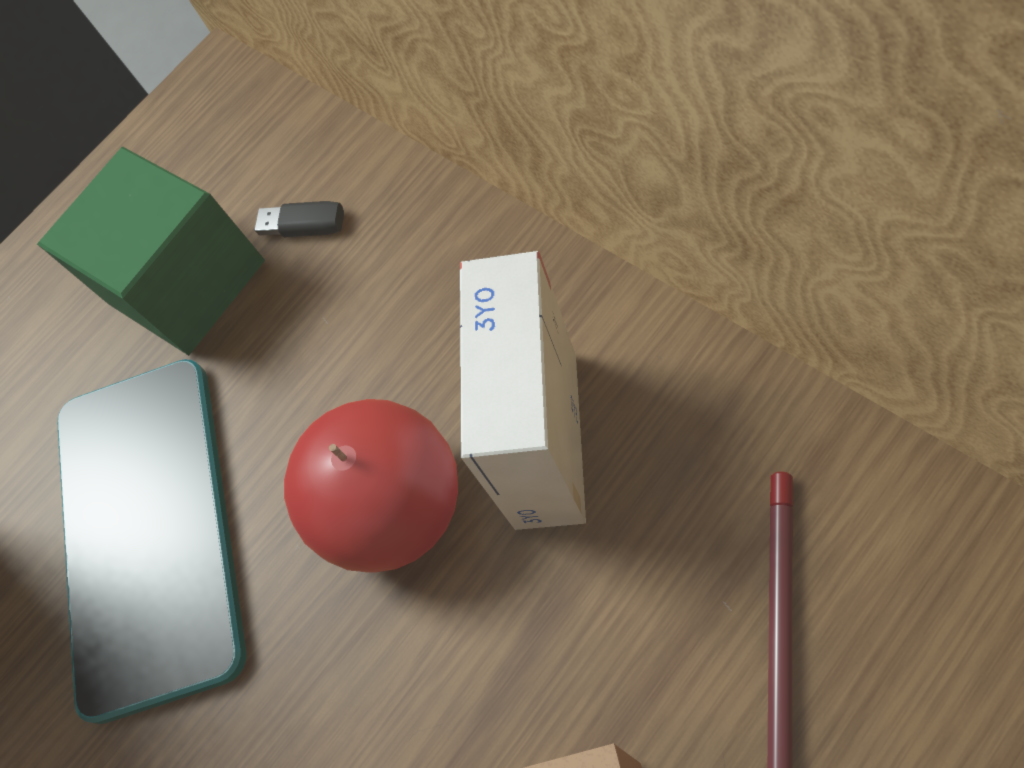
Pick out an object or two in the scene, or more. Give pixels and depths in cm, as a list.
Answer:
- block [154, 249]: 39.8 cm
- box [520, 392]: 30.9 cm

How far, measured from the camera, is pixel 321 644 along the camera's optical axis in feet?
1.227

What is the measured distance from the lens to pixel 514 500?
344 millimetres

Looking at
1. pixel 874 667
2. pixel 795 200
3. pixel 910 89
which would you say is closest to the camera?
pixel 910 89

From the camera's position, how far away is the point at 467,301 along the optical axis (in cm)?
32.7

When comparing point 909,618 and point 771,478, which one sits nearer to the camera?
point 909,618

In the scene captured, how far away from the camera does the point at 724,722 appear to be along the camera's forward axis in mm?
333

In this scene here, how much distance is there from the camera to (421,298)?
42.8 centimetres

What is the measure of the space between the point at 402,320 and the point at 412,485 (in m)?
0.107

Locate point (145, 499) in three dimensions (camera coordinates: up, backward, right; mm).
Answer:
(-47, -406, -149)

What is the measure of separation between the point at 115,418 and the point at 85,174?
0.485 ft

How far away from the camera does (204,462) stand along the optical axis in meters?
0.407

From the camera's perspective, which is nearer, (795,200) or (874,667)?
(795,200)

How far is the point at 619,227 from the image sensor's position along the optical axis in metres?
0.391

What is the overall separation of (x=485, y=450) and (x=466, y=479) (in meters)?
0.087

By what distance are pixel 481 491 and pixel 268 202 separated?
182 mm

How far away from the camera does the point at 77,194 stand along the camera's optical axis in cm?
49.6

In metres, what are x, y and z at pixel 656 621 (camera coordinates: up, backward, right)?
(-0.084, -0.351, 0.051)
